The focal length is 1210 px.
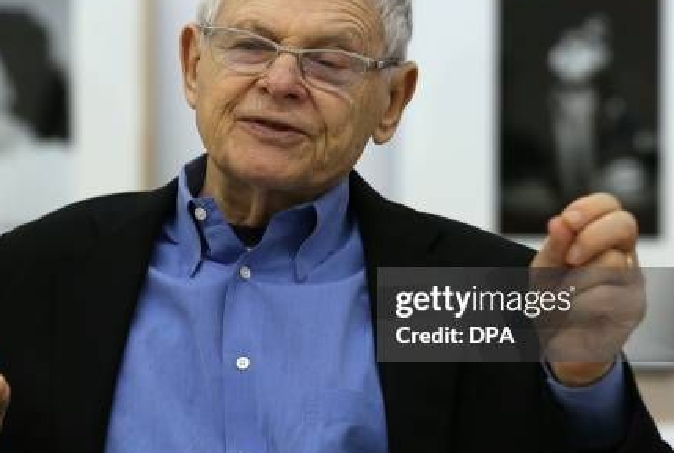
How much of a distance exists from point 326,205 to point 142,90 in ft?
7.64

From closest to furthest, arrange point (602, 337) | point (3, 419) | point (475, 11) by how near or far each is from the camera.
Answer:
point (602, 337) → point (3, 419) → point (475, 11)

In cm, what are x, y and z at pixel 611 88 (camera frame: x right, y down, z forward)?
(84, -42, 372)

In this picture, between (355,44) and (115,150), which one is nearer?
(355,44)

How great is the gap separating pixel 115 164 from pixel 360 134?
235 centimetres

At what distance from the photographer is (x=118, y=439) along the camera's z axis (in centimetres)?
134

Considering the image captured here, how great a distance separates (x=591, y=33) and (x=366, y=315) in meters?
2.51

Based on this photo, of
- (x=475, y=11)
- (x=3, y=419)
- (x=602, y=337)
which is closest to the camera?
(x=602, y=337)

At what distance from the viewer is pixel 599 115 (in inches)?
146

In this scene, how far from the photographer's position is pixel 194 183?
1.58 metres

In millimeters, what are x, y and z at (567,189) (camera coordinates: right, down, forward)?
(707, -113, 3732)

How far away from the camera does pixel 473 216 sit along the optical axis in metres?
3.76

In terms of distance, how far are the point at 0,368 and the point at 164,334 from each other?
195 mm

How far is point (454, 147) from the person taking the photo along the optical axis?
12.2ft

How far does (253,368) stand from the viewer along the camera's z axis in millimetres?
1362

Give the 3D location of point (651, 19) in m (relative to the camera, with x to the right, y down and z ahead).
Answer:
(0.96, -0.63, 3.72)

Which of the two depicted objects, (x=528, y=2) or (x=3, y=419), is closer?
(x=3, y=419)

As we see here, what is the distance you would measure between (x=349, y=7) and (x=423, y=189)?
232 cm

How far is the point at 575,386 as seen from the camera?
3.93 feet

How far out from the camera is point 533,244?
3742 millimetres

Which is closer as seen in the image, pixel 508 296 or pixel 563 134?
pixel 508 296

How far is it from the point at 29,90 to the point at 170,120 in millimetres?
448

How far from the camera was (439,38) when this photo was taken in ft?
12.2
